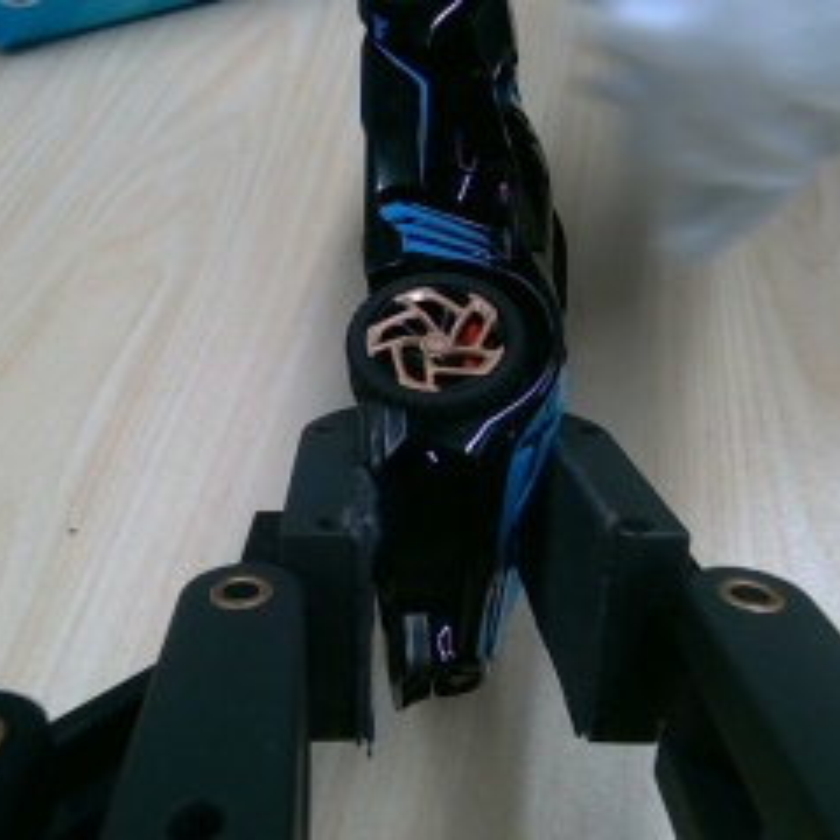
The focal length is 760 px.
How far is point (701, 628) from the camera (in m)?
0.07
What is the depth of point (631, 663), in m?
0.07
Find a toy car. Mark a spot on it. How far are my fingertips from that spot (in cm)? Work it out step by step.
Where the fingertips would meet: pixel (446, 470), depth ≈ 11.4 cm
Toy car: pixel (453, 264), depth ≈ 8.7 cm
Ahead = object depth - fingertip depth = 8.7 - 11.4 = -2.7 cm
Right of the fingertips ≈ -0.1 cm
Down from the fingertips ≈ -2.5 cm
Straight-line distance = √(ahead² + right² + down²) = √((-2.7)² + (-0.1)² + (-2.5)²) = 3.7 cm
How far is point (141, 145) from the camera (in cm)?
23.8
